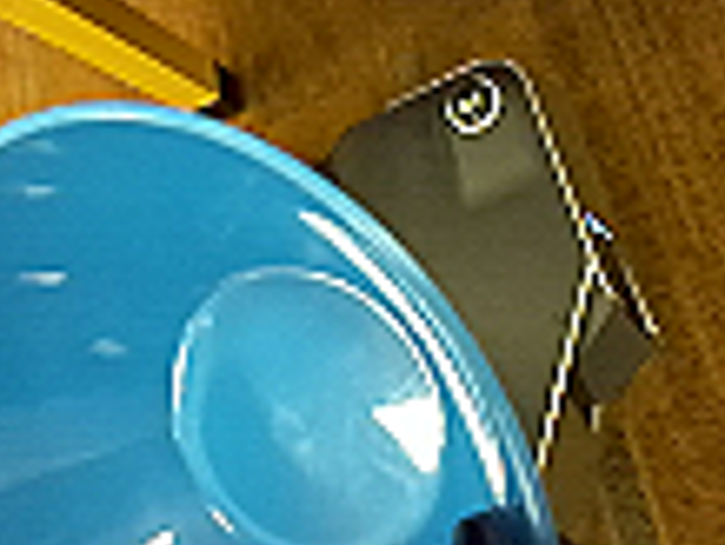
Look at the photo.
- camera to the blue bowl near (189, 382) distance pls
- About 8.0 in.
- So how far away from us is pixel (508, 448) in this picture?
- About 4.8 in.
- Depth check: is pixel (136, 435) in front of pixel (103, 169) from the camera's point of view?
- No.
